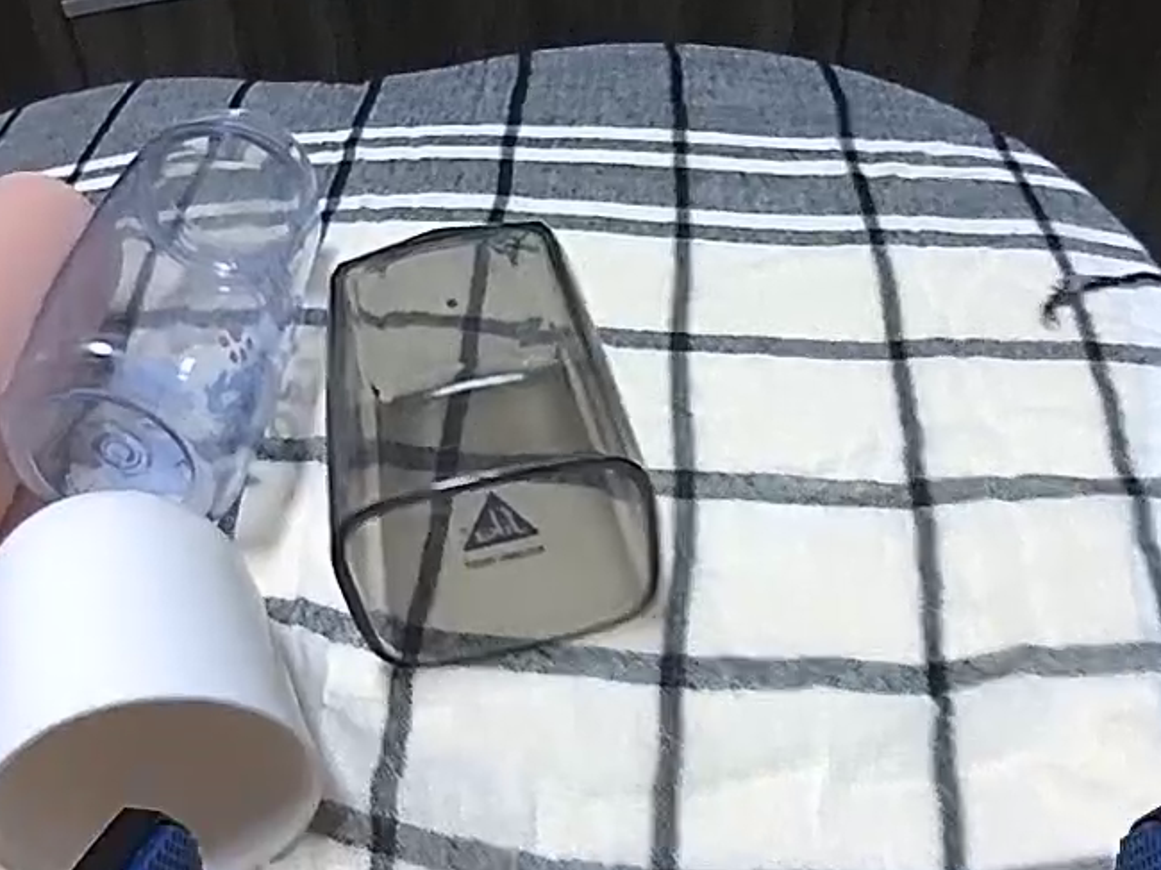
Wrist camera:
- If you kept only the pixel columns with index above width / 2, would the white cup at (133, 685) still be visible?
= no
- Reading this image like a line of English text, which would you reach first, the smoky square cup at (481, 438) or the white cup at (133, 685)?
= the white cup
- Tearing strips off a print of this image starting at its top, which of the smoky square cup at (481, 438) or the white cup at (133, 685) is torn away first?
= the smoky square cup
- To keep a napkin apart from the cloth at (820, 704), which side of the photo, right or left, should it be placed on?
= left
